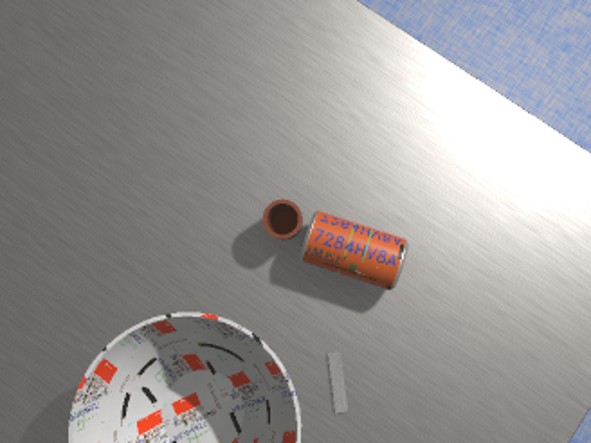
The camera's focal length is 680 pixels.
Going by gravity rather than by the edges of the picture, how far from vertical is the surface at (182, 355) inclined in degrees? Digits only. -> 38
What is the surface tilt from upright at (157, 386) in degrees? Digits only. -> 40
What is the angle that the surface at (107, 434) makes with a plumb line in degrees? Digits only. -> 32
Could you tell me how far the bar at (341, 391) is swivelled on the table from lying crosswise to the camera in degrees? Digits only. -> 83
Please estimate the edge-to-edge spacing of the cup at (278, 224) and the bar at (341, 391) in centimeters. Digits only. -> 15.0
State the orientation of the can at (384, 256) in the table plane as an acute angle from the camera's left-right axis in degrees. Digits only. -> 18
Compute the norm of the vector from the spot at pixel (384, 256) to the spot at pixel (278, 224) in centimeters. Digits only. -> 15.1
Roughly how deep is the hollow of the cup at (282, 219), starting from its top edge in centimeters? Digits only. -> 5.2
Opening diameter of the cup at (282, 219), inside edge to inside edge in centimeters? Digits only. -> 3.8
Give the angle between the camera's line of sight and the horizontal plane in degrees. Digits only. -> 84
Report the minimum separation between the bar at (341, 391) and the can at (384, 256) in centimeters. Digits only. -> 9.4
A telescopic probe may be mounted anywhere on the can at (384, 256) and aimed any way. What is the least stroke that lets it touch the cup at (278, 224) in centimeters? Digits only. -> 0.9
